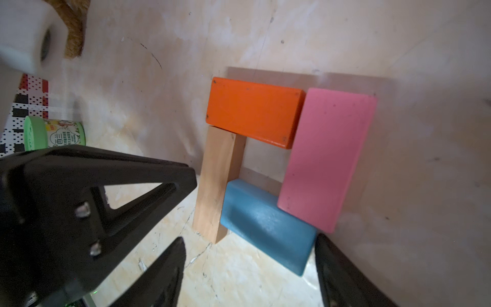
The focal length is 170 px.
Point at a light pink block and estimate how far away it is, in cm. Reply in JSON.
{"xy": [336, 115], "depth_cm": 7.7}
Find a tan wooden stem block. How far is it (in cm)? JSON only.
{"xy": [225, 144], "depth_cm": 11.2}
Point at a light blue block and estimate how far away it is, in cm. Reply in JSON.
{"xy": [271, 229], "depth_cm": 9.7}
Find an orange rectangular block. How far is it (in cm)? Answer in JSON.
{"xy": [256, 110], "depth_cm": 9.7}
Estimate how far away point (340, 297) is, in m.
0.067
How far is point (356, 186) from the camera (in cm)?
8.7
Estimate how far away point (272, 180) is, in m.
0.111
